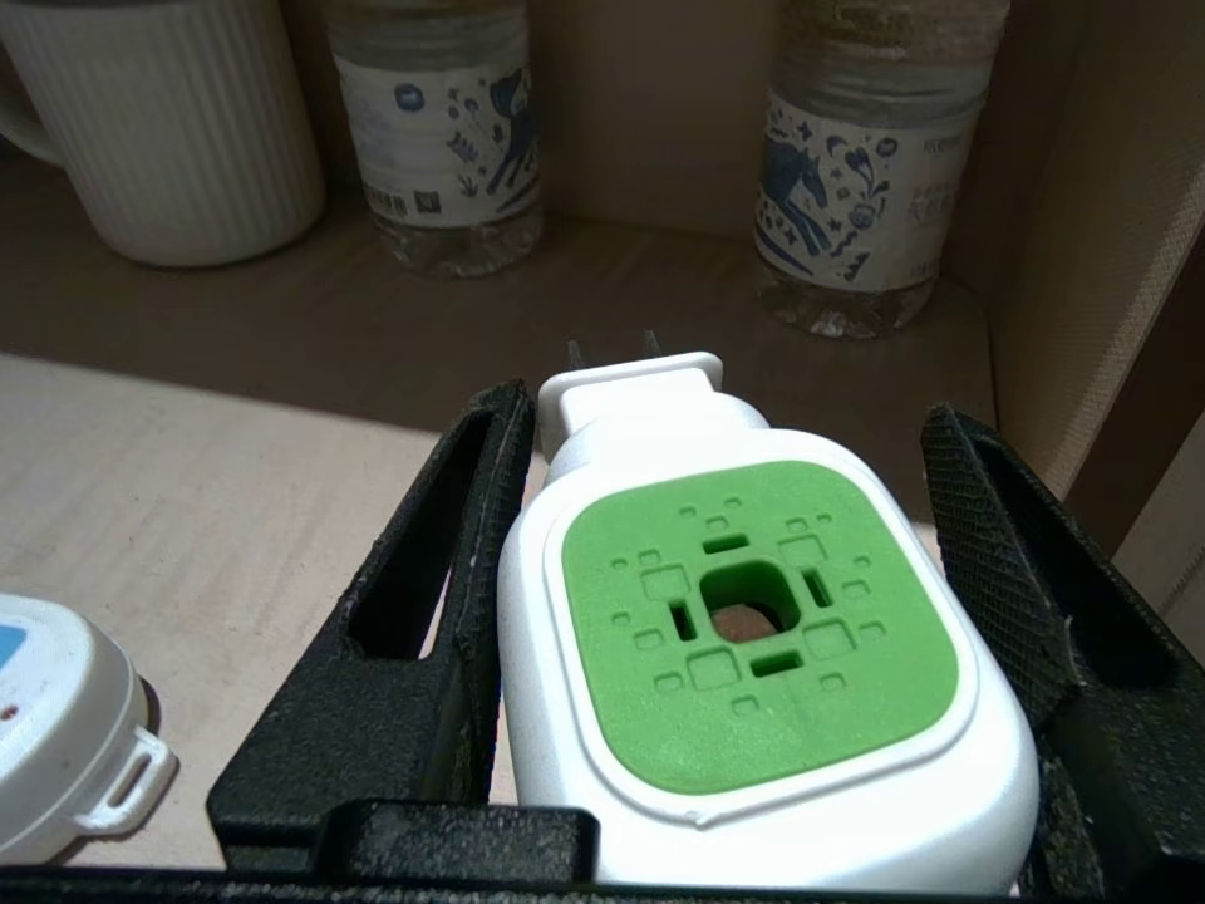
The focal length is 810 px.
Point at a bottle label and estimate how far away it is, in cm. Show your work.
Location: (441, 123)
Edge pixels: (354, 141), (536, 141)
Size in the image = 536 − 354 = 182 px
Actual size ≈ 6.7 cm
Distance = focal length × actual size ÷ size in the image = 810 × 6.7 ÷ 182 = 29.8 cm
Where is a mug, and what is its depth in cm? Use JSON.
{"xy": [156, 77], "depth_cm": 28.3}
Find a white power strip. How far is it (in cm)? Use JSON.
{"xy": [16, 764], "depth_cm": 14.9}
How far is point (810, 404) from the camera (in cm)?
27.3
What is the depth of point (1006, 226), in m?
0.296
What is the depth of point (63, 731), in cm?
15.6
